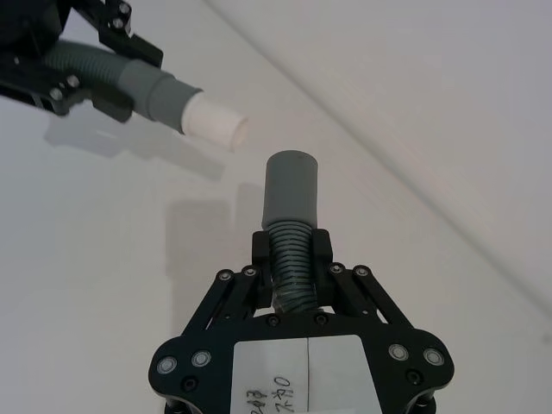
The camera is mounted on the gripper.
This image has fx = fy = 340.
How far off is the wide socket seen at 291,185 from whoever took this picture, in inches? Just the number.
6.5
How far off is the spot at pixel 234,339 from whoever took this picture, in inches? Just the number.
4.3
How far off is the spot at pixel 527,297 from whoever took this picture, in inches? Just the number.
10.8
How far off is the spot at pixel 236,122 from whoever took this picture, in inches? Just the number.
5.9
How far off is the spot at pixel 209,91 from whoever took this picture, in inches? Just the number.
12.0
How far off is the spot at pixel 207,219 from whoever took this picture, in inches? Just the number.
9.5
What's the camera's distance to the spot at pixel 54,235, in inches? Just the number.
8.3
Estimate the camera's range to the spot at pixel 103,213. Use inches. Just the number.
8.9
